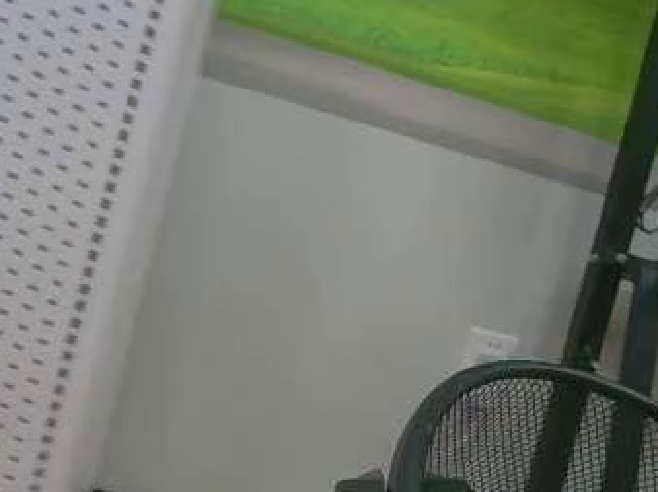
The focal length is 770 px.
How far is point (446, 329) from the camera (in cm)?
119.9
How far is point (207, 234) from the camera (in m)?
1.124
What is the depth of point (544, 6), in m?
1.181
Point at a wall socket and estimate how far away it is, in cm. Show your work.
Location: (485, 345)
Edge pixels: (466, 347), (516, 347)
Span in the image = 516 − 466 = 50 px
True span ≈ 8.1 cm
Depth = focal length × true span ÷ span in the image = 770 × 8.1 ÷ 50 = 124.7 cm
